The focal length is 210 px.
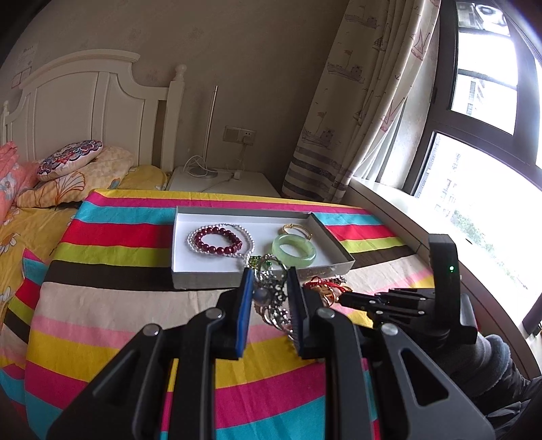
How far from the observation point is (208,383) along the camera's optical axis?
0.046m

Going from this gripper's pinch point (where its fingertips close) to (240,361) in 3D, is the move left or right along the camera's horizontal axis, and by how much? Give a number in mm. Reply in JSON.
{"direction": "left", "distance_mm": 32}

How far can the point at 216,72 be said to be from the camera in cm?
85.6

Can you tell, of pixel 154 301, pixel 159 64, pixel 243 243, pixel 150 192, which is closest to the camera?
pixel 154 301

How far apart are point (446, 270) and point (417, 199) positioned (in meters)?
0.983

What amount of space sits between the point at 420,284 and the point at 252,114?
3.586ft

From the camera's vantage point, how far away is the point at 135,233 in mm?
308

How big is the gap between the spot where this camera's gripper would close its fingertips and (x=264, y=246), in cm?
23.6

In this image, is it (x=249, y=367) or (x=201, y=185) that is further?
(x=201, y=185)

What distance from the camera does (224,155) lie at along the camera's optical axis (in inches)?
44.18

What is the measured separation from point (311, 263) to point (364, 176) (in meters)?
0.668

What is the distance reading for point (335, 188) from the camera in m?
0.794

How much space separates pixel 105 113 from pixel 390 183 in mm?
1535

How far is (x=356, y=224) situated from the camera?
0.558 metres

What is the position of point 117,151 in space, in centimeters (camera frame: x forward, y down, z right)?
(80.1, -36.3, -77.4)

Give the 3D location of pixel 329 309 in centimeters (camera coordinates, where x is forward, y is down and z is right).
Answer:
(8.0, 3.6, 2.5)

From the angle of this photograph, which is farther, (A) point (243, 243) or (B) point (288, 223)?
(B) point (288, 223)

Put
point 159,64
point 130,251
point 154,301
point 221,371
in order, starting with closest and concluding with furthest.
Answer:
point 221,371 → point 154,301 → point 130,251 → point 159,64

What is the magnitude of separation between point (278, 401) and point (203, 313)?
16.0cm

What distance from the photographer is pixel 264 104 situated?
1.030 m

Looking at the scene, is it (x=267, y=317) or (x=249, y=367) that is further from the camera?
(x=249, y=367)

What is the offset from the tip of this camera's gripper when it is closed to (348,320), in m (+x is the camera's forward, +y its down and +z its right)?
(-0.058, 0.004, 0.031)

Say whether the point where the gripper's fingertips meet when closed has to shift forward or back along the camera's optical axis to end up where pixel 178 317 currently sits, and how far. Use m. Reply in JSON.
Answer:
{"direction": "forward", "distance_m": 0.079}

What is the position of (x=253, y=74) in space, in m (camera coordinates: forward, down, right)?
(0.914, -0.799, -0.091)

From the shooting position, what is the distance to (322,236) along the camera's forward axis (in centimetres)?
42.4

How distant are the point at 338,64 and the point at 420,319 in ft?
3.493

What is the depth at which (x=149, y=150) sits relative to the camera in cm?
93.5
